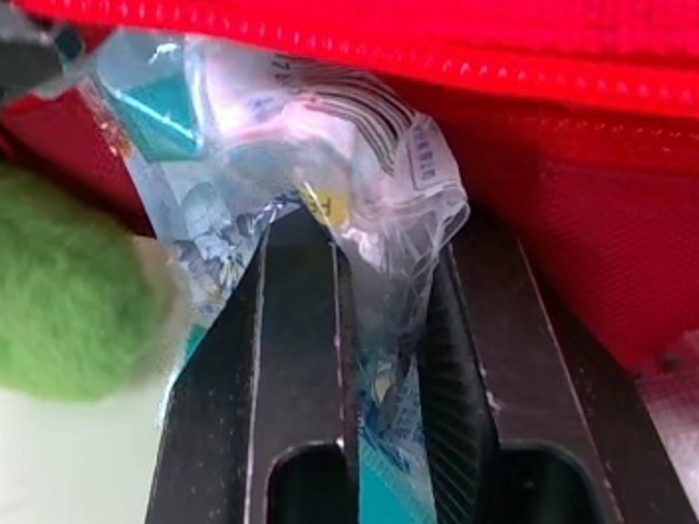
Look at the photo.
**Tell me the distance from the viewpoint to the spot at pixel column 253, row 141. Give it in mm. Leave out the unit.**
79

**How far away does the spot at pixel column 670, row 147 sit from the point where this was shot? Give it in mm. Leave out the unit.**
73

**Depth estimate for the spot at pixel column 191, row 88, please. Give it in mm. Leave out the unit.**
89

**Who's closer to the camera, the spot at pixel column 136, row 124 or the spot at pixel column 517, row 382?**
spot at pixel column 517, row 382

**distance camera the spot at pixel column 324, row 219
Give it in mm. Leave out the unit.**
76

